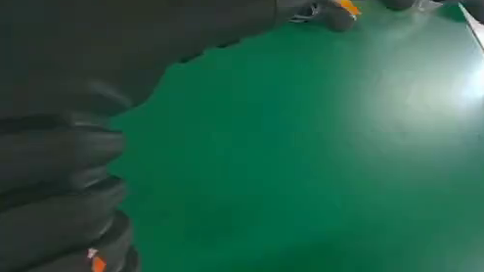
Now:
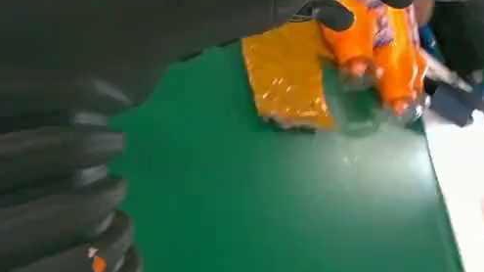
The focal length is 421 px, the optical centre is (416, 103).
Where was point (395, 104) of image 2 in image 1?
out of view
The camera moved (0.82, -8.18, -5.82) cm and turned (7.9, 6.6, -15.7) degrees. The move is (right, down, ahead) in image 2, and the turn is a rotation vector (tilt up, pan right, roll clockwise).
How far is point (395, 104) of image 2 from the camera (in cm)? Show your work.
Same point in image 1: out of view, so can't triangulate
Estimated depth: about 67.1 cm
